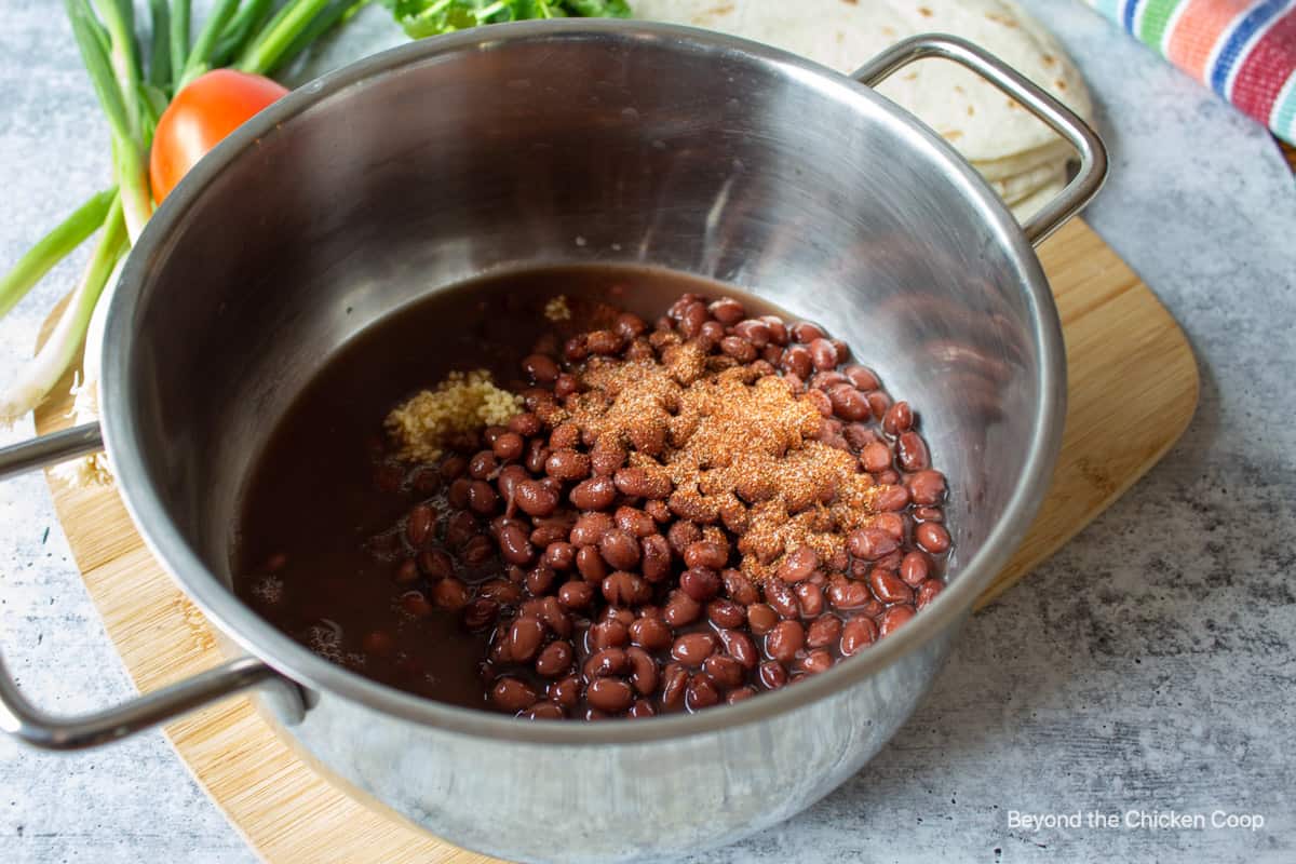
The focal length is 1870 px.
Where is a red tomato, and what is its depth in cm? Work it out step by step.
Pixel: (203, 122)
Endpoints: (149, 173), (260, 76)
Apparent size = sqrt((260 - 149)^2 + (173 - 76)^2) = 147 px
Real size ≈ 4.7 cm
Distance = focal length * real size / apparent size = 1870 * 4.7 / 147 = 59.8 cm
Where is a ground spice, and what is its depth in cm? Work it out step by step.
Pixel: (728, 450)
Endpoints: (585, 365), (863, 526)
Apparent size = sqrt((863 - 585)^2 + (526 - 365)^2) = 321 px
Real size ≈ 9.3 cm
Distance = focal length * real size / apparent size = 1870 * 9.3 / 321 = 54.2 cm
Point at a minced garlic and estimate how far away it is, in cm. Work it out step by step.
Pixel: (448, 414)
Endpoints: (394, 436), (505, 390)
Apparent size = sqrt((505 - 394)^2 + (436 - 390)^2) = 120 px
Real size ≈ 3.6 cm
Distance = focal length * real size / apparent size = 1870 * 3.6 / 120 = 56.1 cm
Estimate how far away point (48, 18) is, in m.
0.706
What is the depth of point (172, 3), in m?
0.668
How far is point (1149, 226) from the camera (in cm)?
63.6
